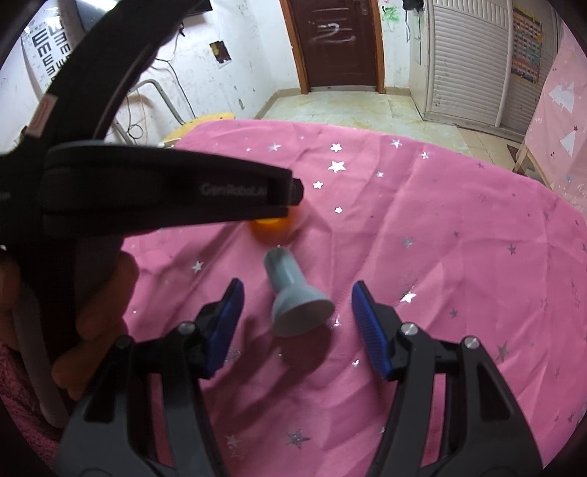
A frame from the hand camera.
Q1. Relative to the camera, is the spot at pixel [454, 165] farther off than the spot at pixel [416, 261]?
A1. yes

Q2. is the spot at pixel [345, 189] nearer to camera compared to the spot at pixel [445, 319]
A2. no

Q3. distance from the spot at pixel [445, 319] to the spot at pixel [325, 415] (mm)? Roughly is fine.
A3. 86mm

Q4. How far away does the spot at pixel [325, 415] sit from the point where this was shot (mm)? Roughly is fine.
A4. 87mm

Q5. Quick one: depth of the spot at pixel [257, 195] (mm)? Roughly is fine.
A5. 73mm

Q6. How far are the spot at pixel [256, 418] and the spot at pixel [345, 189] from each other (mm)? Roughly is fine.
A6. 170mm

